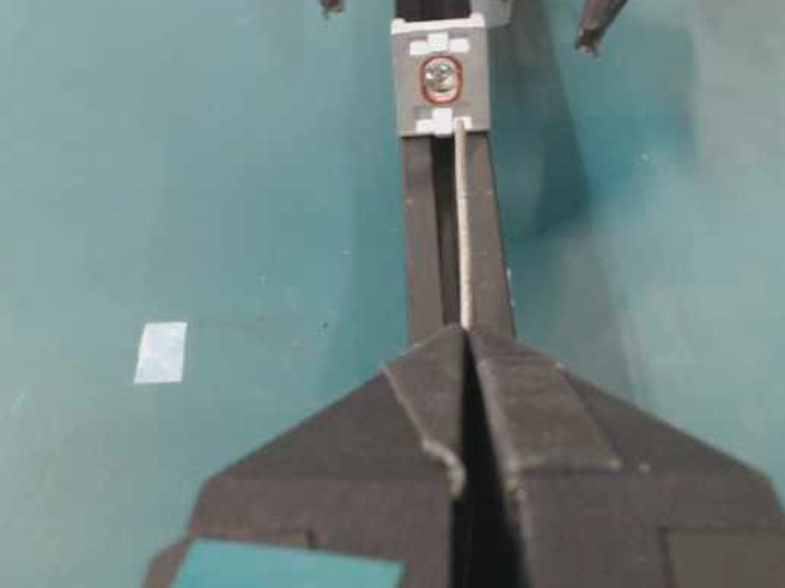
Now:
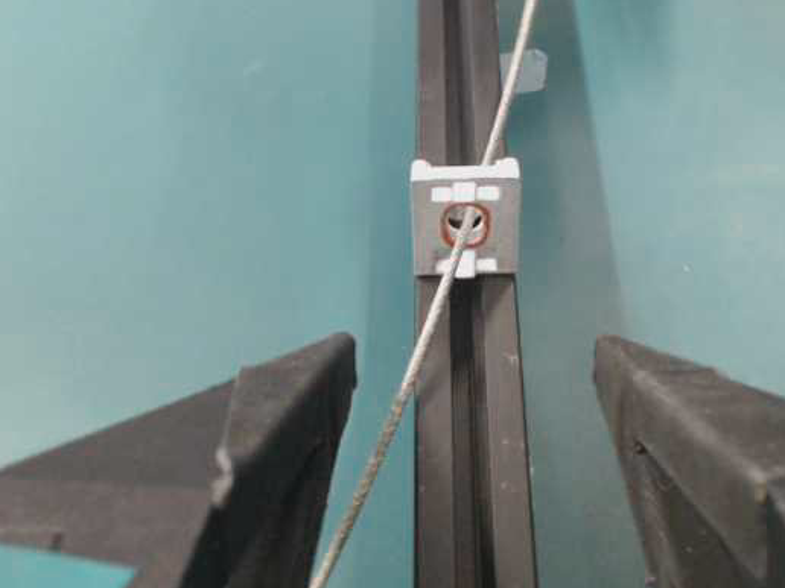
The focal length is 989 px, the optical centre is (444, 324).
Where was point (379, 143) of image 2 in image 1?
[364, 71]
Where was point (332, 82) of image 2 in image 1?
[318, 25]
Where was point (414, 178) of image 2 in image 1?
[394, 31]
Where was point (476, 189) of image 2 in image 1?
[449, 41]
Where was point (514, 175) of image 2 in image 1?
[481, 24]
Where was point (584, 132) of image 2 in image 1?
[549, 54]
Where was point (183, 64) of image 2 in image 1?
[182, 18]
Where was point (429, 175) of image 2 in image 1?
[406, 28]
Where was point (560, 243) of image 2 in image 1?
[531, 142]
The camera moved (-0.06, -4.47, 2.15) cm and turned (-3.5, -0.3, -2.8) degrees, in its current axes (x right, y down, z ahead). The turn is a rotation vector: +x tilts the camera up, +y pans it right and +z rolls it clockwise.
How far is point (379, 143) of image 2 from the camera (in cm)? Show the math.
In image 1: (364, 71)
Lens distortion: small
Corrected for the turn = (364, 71) rotated by (3.5, 0.3, 2.8) degrees = (382, 2)
Parallax in y = 2 - 143 = -141 px
Pixels from centre = 2 - 324 = -322 px
Depth = (focal length * move down - pixels from centre * move ahead) / parallax = (989 * (-4.47) - (-322) * 2.15) / (-141) = (-4420.83 - (-692.3)) / (-141) = -3728.53 / (-141) = 26.4 cm
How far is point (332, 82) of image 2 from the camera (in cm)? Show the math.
In image 1: (318, 25)
Lens distortion: small
Corrected for the turn = (318, 25) rotated by (3.5, 0.3, 2.8) degrees = (337, -48)
Parallax in y = -48 - 82 = -130 px
Pixels from centre = -48 - 324 = -372 px
Depth = (focal length * move down - pixels from centre * move ahead) / parallax = (989 * (-4.47) - (-372) * 2.15) / (-130) = (-4420.83 - (-799.8)) / (-130) = -3621.03 / (-130) = 27.9 cm
